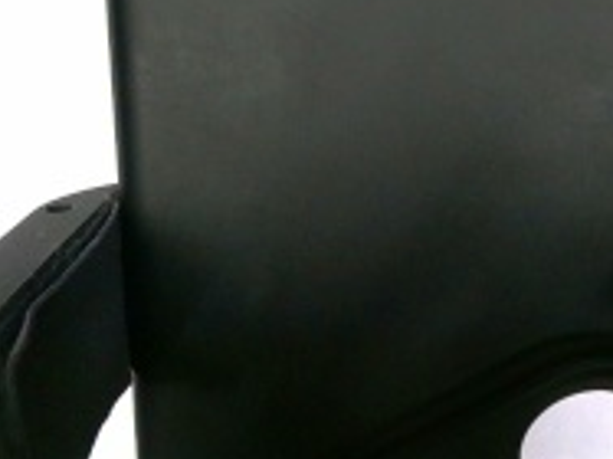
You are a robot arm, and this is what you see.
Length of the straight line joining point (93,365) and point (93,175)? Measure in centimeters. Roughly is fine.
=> About 8 cm
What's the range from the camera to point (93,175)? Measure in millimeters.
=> About 153 mm
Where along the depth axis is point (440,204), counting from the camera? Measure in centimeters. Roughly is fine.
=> About 8 cm
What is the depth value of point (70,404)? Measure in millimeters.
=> About 77 mm
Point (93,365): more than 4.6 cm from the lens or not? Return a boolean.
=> True
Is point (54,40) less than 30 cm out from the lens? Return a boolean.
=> True
